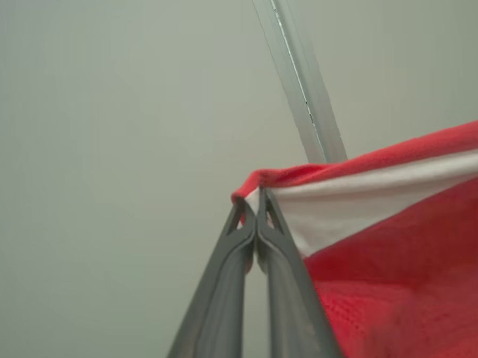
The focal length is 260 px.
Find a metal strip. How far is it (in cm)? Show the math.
Pixel: (302, 95)
Edges: (282, 85), (320, 72)
Size in the image = sqrt((320 - 282)^2 + (85 - 72)^2) = 40 px
Real size: about 7.0 cm
Depth = focal length * real size / size in the image = 260 * 7.0 / 40 = 45.5 cm
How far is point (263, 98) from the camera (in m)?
0.42
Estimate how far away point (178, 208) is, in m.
0.42
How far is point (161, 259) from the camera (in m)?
0.42
